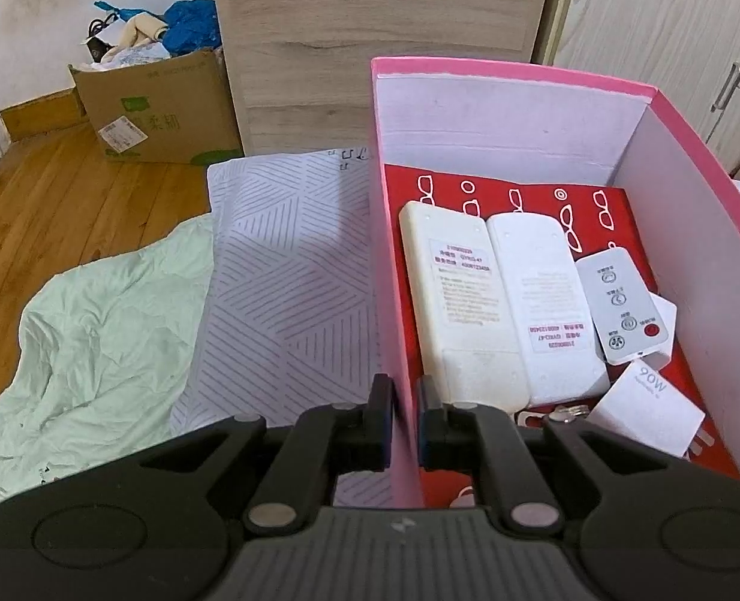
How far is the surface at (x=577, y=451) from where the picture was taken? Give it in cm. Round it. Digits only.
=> 7
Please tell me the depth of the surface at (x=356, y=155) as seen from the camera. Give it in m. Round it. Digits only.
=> 0.35
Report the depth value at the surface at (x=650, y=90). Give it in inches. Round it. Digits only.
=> 10
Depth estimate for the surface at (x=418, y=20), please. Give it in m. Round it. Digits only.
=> 0.52
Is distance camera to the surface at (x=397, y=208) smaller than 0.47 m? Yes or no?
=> Yes.
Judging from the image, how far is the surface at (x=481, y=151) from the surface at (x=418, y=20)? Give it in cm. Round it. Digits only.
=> 36
